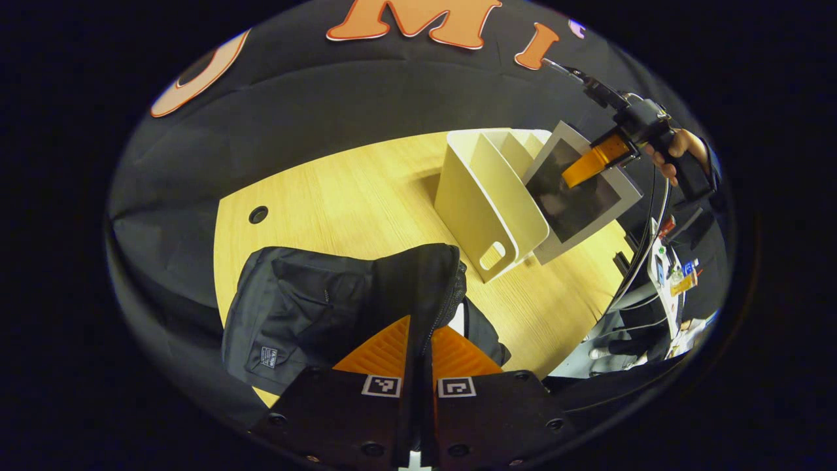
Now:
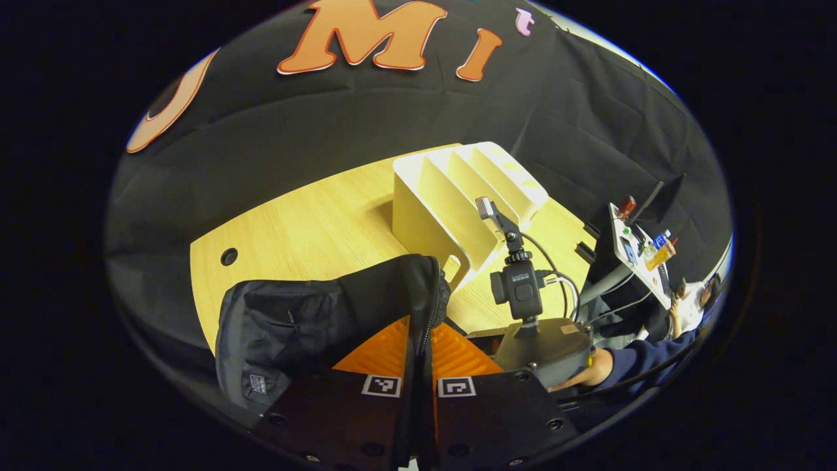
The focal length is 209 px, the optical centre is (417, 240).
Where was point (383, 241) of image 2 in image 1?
[423, 215]
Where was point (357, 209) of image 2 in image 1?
[399, 179]
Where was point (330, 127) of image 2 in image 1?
[381, 93]
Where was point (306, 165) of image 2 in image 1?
[351, 130]
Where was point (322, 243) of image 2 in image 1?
[358, 209]
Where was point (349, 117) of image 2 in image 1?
[402, 85]
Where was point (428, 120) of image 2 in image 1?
[484, 99]
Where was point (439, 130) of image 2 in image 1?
[494, 111]
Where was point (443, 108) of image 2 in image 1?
[500, 89]
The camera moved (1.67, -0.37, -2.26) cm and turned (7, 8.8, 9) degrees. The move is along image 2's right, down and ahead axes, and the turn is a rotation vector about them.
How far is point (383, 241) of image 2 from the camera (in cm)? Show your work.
Same point in image 1: (423, 215)
Lens distortion: small
With the camera's turn undone = (423, 215) rotated by (-7, -8.8, -9) degrees = (389, 242)
Disparity in x = 389 - 383 = 6 px, too small to triangulate
Depth by eye ≈ 47.7 cm
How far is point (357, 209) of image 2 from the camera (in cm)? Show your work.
Same point in image 1: (399, 179)
Lens distortion: too large to triangulate
Depth by eye ≈ 53.0 cm
